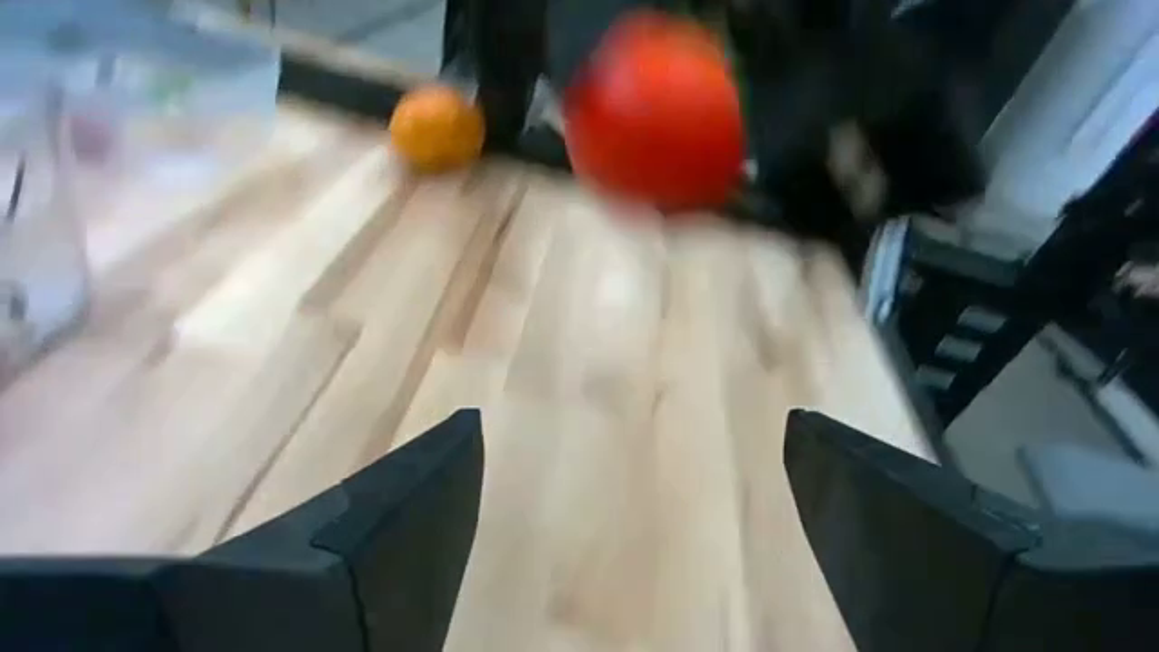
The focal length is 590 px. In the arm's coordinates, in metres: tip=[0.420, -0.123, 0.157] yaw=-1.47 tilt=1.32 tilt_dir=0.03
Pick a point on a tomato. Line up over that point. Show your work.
Tomato: at (656, 109)
Spot straight below the gripper: below the picture
Offset right in the picture ~ -0.012 m
Offset up in the picture ~ 0.026 m
Picture right, in the arm's axes = (cos(yaw), sin(yaw)) = (cos(-1.47), sin(-1.47)) = (0.101, -0.995)
Picture up, in the arm's axes = (-sin(yaw), cos(yaw)) = (0.995, 0.101)
Move = offset right * picture right + offset up * picture up = -0.012 * (0.101, -0.995) + 0.026 * (0.995, 0.101) = (0.025, 0.015) m
Goal = tip + move = (0.420, -0.123) + (0.025, 0.015) = (0.445, -0.108) m
Length of the move = sqrt(0.025**2 + 0.015**2) = 0.029 m
Lined up to begin with (within 0.02 m)? 0.029 >= 0.02, so no
